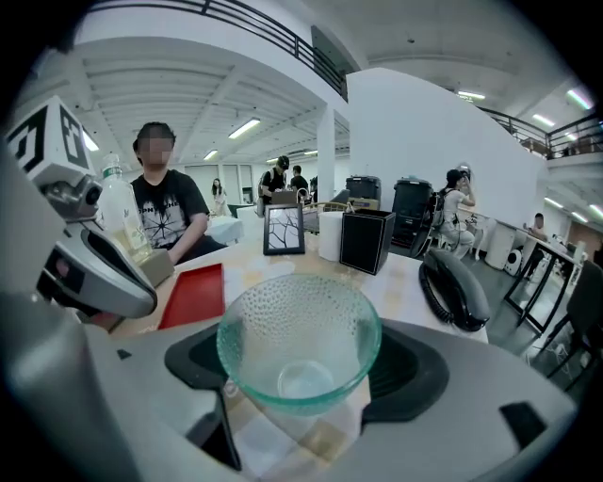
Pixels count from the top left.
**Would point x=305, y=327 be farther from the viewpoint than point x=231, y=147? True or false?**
False

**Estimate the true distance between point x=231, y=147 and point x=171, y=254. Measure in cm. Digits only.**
467.4

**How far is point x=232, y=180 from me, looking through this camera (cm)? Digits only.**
463.6

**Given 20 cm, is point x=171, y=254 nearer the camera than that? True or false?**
False

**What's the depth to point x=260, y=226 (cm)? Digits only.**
354.4

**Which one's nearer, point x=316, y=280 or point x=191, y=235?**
point x=316, y=280

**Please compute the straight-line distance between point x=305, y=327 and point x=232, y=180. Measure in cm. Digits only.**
572.8

